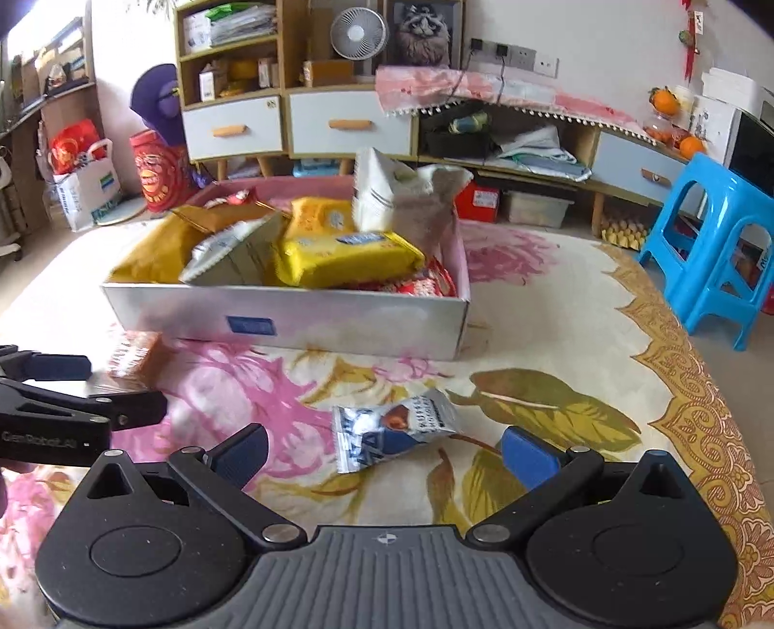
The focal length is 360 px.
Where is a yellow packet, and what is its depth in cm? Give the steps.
Position in the image: (356, 258)
Endpoints: (275, 266), (421, 253)
Span in pixels = sqrt((421 - 275)**2 + (266 - 253)**2) = 147 px
Physical span ~ 8.8 cm
Distance from the camera = focal length * physical span / span in pixels = 360 * 8.8 / 147 = 21.6 cm
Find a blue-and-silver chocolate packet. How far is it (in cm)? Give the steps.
Position in the image: (372, 435)
Endpoints: (335, 441), (457, 418)
Span in pixels = sqrt((457 - 335)**2 + (441 - 418)**2) = 124 px
Physical span ~ 6.1 cm
Distance from the camera = focal length * physical span / span in pixels = 360 * 6.1 / 124 = 17.7 cm
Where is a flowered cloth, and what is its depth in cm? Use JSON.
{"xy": [576, 352], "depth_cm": 22.5}
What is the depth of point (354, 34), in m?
0.79
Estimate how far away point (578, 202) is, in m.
1.08
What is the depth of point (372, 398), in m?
0.20
